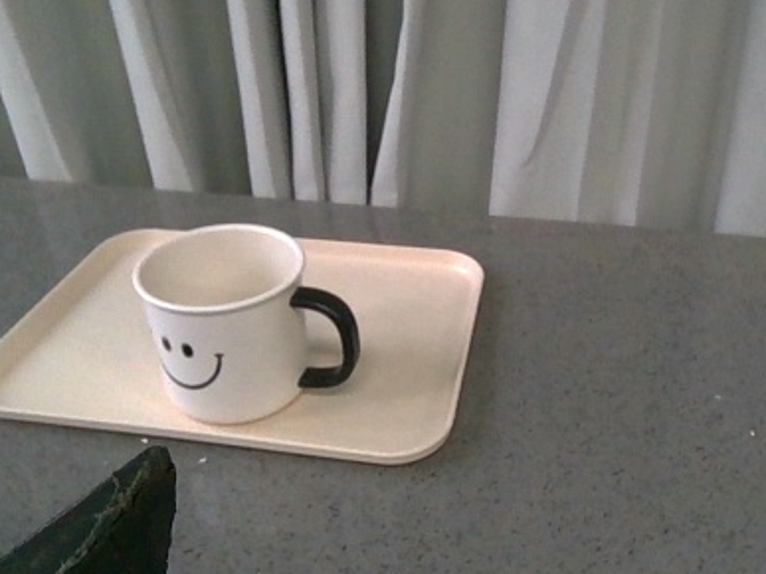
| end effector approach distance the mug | 0.272 meters. |
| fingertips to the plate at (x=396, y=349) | 0.425 meters. |
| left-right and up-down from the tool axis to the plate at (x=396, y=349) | Left by 0.037 meters / down by 0.223 meters. |
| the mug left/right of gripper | Left. |
